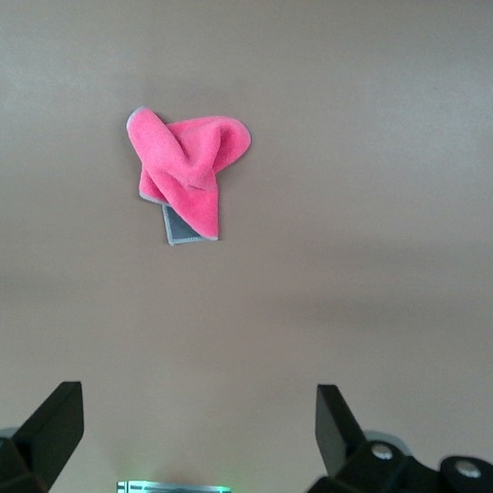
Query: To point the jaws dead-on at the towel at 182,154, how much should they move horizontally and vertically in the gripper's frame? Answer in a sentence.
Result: To line the gripper up with the towel at 182,154 in its own frame, it should move 4.4 cm left and 13.6 cm up.
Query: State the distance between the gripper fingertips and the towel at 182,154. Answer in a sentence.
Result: Measured at the fingertips, my distance to the towel at 182,154 is 37.3 cm.
